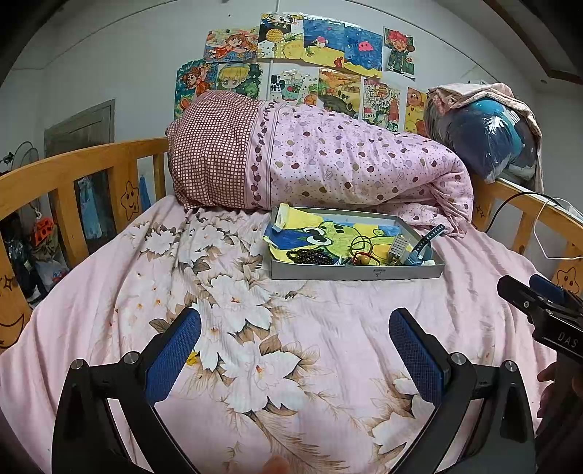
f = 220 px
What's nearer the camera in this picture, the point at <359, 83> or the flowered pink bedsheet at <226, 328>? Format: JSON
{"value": "flowered pink bedsheet at <226, 328>"}
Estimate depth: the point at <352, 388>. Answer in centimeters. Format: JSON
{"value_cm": 18.9}
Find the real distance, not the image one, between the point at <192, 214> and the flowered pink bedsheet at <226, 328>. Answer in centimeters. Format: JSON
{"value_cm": 40.5}
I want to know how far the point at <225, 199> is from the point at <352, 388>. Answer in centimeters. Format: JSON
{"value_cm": 52.7}
